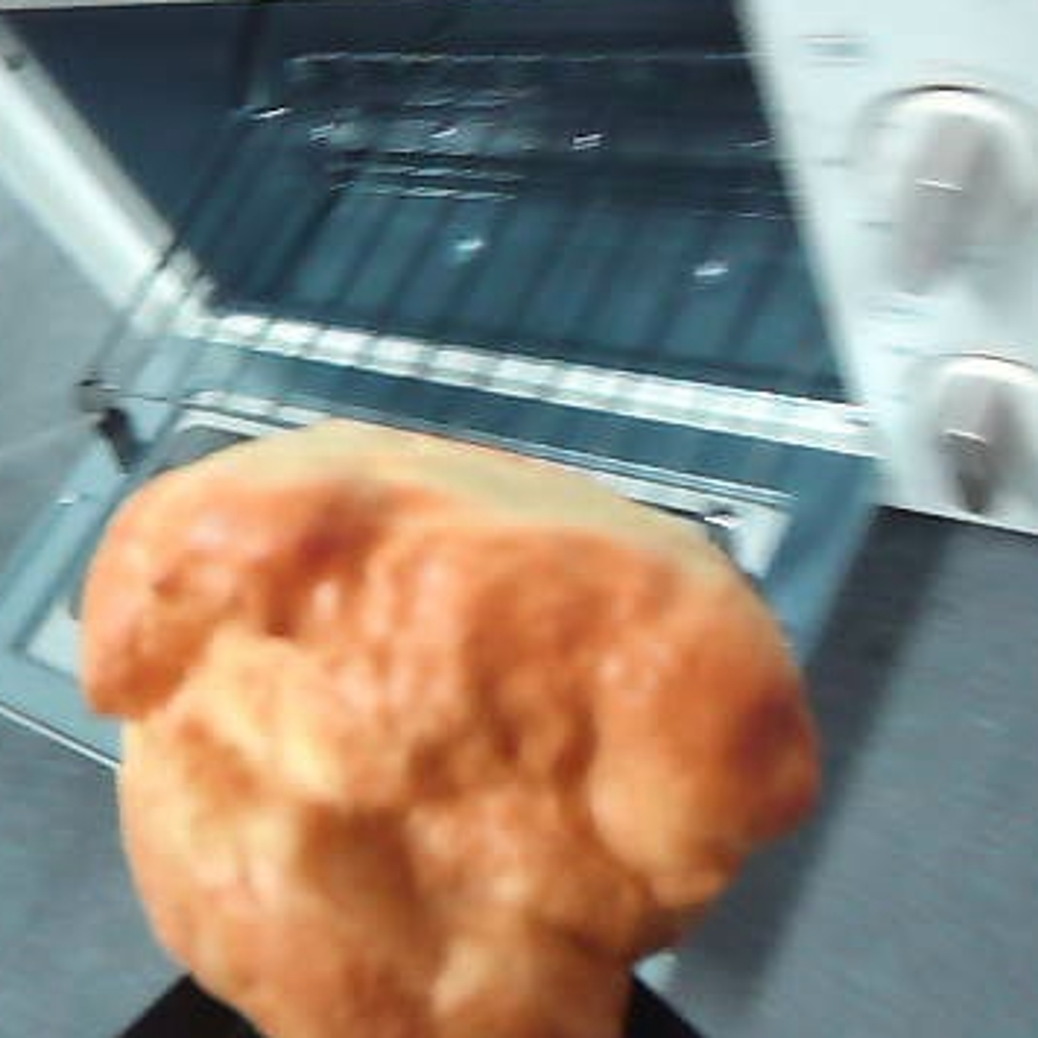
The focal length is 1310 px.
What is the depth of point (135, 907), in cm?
44.1
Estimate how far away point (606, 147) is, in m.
0.474
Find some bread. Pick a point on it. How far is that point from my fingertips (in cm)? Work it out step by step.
Where the fingertips would meet: at (411, 931), depth ≈ 12.3 cm
Bread: at (434, 782), depth ≈ 8.0 cm
Ahead = object depth - fingertip depth = 8.0 - 12.3 = -4.3 cm
Right of the fingertips ≈ 0.1 cm
Down from the fingertips ≈ -2.0 cm
Distance = √(ahead² + right² + down²) = √((-4.3)² + 0.1² + (-2.0)²) = 4.7 cm
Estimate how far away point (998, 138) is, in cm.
23.7
